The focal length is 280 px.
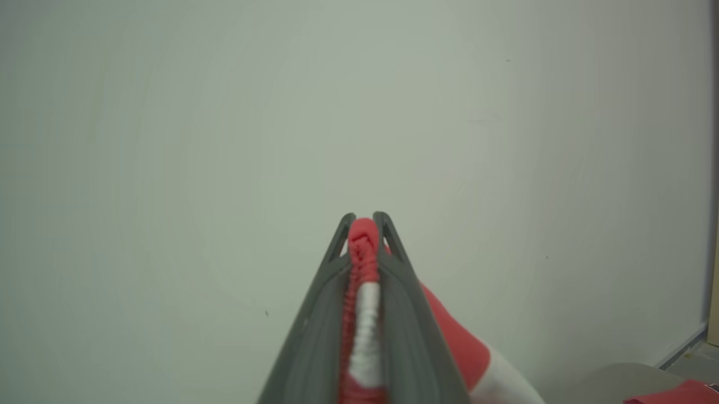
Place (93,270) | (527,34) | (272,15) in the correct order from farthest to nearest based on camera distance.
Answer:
(527,34) > (272,15) > (93,270)

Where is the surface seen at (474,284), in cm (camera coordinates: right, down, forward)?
(22.8, 14.3, 54.7)

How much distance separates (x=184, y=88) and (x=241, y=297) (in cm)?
30.4

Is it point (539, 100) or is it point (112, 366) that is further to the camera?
point (539, 100)

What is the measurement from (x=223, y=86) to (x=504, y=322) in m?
0.679

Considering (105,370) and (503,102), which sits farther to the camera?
(503,102)

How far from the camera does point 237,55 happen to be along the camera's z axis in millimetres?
389

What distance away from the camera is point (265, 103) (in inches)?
15.92

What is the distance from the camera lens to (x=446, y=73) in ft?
1.615

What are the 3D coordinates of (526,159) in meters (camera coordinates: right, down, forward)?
(0.338, -0.110, 0.552)

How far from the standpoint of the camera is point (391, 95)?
1.533 feet

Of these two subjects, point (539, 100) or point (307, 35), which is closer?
point (307, 35)

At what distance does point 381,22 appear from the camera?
1.488 ft

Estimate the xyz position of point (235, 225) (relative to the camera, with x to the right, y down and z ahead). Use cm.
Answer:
(-17.7, 1.6, 38.6)

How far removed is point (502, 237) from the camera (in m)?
0.558

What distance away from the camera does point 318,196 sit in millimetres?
440

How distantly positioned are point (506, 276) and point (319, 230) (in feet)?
1.328

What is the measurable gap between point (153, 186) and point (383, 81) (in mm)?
377

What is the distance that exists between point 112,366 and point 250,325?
6.85 inches

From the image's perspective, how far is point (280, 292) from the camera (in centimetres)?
40.9

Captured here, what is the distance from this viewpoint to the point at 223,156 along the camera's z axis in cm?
39.0

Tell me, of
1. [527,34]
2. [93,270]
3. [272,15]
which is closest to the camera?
[93,270]

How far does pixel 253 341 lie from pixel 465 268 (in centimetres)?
39.9
